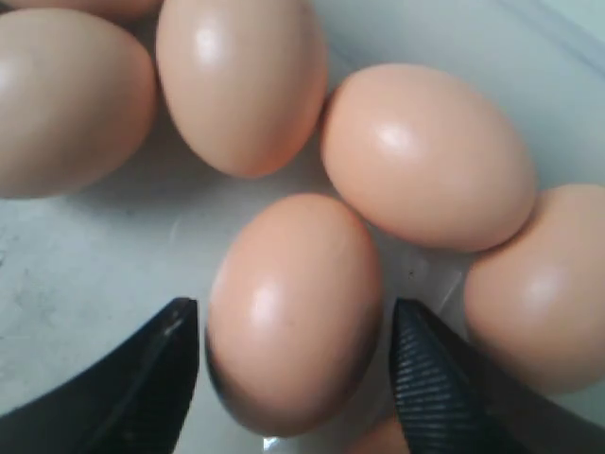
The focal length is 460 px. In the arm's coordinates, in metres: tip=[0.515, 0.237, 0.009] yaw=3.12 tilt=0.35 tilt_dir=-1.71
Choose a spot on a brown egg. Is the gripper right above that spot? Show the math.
Brown egg: at (429, 161)
Going straight down, the gripper lands at: (298, 330)
Error right in the image ≈ 0.028 m
Error up in the image ≈ 0.044 m
Image right, in the arm's axes = (cos(yaw), sin(yaw)) = (cos(3.12), sin(3.12)) = (-1.000, 0.022)
Image up, in the arm's axes = (-sin(yaw), cos(yaw)) = (-0.022, -1.000)
Move = error right × image right + error up × image up = 0.028 × (-1.000, 0.022) + 0.044 × (-0.022, -1.000) = (-0.029, -0.043) m
New position = tip + move = (0.515, 0.237) + (-0.029, -0.043) = (0.486, 0.194) m
Length of the move = √((-0.029)² + (-0.043)²) = 0.052 m
Lined up (within 0.02 m)? 0.052 ≥ 0.02, so no
